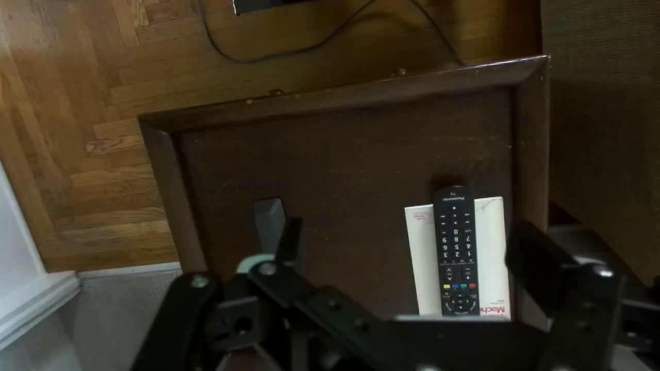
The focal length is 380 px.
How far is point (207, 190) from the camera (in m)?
0.547
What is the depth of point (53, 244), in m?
1.427
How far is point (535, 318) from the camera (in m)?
0.496
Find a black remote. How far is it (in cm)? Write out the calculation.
Position in the image: (452, 199)
Endpoints: (437, 252), (476, 249)
Size in the image = sqrt((476 - 437)**2 + (252 - 249)**2) = 39 px
Actual size ~ 4.8 cm
Depth = focal length * actual size / size in the image = 380 * 4.8 / 39 = 46.8 cm
